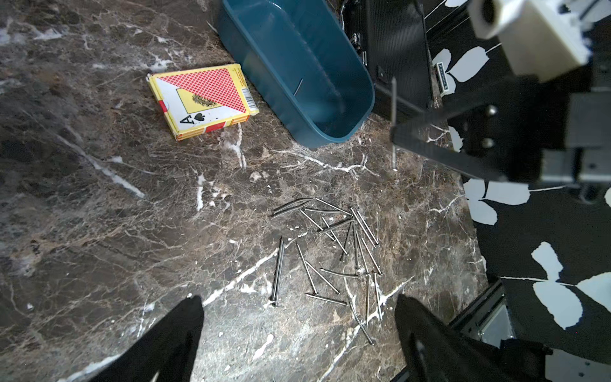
What is the true 3D distance from the point at (477,67) to the box at (274,49) in centimeters? Number only.
62.8
Can you tell how far the loose nails at (342,244) is from the camera in centimeters? Number only.
34.4
Along the viewing direction, how far away is the lone nail at (299,86) in centimeters? Number only.
35.1
Could you check which is nearer to the camera, the point at (63,136) or the box at (274,49)?
point at (63,136)
Depth of the point at (235,43) from the viewer in centimeters? Number only.
26.9
Work out how far the point at (177,234) is from the camera's viewpoint. [centimeters] Number only.
22.9
How far from the camera would you say the point at (477,67) is in centimeters? Number only.
61.5
